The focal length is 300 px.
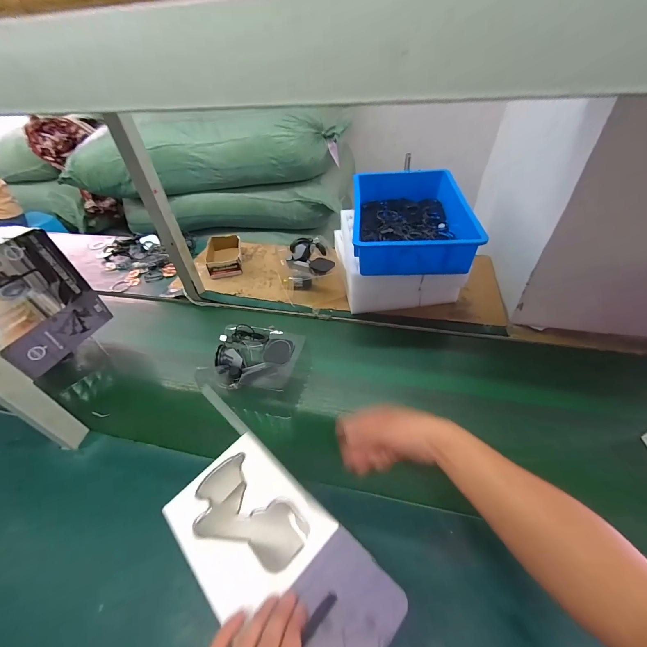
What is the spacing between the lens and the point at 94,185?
5.820ft

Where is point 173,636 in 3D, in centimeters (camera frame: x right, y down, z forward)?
(-26.6, 55.6, 54.1)

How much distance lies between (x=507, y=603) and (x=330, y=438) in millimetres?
331

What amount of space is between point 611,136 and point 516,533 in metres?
0.579

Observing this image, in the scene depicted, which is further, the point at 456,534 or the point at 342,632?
the point at 456,534

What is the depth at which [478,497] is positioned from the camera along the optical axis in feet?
1.205

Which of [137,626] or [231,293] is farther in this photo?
[231,293]

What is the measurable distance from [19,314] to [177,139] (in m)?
1.336

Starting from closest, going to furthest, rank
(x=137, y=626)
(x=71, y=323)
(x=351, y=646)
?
(x=351, y=646) < (x=137, y=626) < (x=71, y=323)

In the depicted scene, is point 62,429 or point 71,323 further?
point 71,323

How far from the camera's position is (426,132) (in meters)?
2.055

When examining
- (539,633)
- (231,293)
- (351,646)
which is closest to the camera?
(351,646)

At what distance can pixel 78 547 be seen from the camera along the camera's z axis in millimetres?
527

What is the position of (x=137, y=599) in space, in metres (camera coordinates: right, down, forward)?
(-0.331, 0.489, 0.540)

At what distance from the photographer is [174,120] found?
147.8 centimetres

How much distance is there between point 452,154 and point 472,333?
5.645ft

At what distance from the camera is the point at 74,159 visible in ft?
5.565

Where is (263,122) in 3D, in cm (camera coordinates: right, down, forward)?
(-28.4, -95.5, 144.9)

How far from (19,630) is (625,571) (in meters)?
0.776

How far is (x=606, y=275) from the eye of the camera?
1.760 feet

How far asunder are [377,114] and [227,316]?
6.856 ft

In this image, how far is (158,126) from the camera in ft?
4.848

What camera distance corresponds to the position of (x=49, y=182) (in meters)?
1.870
